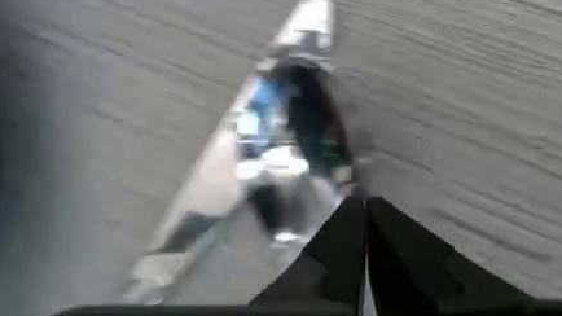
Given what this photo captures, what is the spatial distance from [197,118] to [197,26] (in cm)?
3.1

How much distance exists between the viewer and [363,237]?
0.260 ft

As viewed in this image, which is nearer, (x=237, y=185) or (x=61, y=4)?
(x=237, y=185)

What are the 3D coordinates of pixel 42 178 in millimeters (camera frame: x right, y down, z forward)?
(-91, 8, 173)

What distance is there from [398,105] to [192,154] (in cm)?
7.0

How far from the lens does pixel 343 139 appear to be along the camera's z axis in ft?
0.412

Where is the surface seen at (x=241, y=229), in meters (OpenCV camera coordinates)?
(-0.012, 0.023, 0.139)

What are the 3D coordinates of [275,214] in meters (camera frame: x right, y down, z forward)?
(-0.001, 0.017, 0.133)

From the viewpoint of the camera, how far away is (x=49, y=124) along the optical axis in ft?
0.562

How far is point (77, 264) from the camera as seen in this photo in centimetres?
16.6

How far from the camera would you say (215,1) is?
5.63 inches

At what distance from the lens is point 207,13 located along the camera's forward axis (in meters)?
0.144

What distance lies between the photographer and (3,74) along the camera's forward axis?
18.1 cm

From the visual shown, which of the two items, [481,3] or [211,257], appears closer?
[481,3]

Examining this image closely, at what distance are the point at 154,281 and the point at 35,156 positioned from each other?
7.1 cm

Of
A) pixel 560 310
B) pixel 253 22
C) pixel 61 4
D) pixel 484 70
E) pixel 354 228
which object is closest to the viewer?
pixel 560 310

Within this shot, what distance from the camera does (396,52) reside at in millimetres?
120

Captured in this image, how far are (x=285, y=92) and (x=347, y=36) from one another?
2.6cm

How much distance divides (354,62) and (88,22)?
104 mm

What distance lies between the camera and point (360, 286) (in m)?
0.062

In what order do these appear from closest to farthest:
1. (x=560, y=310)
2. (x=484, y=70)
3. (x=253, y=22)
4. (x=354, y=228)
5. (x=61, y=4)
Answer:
(x=560, y=310) < (x=354, y=228) < (x=484, y=70) < (x=253, y=22) < (x=61, y=4)

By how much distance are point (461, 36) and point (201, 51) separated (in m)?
0.084

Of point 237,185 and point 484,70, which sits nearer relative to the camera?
point 484,70
